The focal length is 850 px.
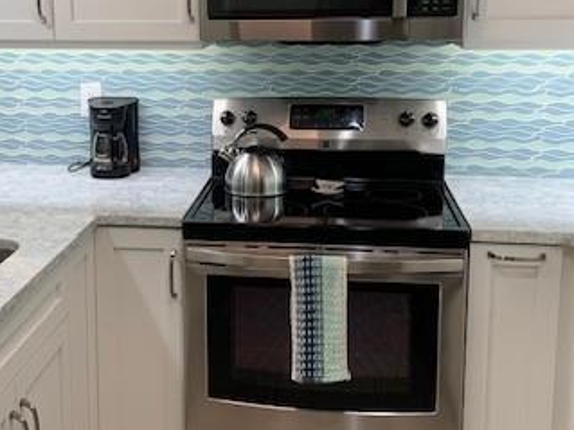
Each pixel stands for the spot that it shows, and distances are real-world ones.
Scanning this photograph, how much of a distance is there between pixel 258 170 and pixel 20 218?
2.24 ft

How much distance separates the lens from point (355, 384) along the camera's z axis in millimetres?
2367

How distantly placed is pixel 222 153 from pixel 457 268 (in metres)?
0.80

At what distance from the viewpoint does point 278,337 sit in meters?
2.35

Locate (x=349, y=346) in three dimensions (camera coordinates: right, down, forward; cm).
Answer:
(17, 35, 234)

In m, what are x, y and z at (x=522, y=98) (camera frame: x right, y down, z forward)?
(0.74, -0.37, 2.74)

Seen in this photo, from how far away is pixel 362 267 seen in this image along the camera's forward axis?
2250 mm

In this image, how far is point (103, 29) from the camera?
8.15 feet

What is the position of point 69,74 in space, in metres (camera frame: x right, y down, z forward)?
(-0.75, -0.48, 2.84)

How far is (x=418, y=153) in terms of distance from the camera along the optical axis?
8.63ft

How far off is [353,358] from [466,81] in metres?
0.98

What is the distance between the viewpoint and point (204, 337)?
7.76 feet

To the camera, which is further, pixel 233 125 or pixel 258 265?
pixel 233 125

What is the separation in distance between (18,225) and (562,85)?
1.71 m

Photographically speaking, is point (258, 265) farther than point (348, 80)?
No

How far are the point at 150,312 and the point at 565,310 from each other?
1126 mm

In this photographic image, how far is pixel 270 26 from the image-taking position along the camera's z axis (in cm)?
234

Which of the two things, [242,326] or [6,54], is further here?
[6,54]

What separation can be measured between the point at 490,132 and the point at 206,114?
0.93 meters

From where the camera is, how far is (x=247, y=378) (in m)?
2.40

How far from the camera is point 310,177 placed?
266 centimetres
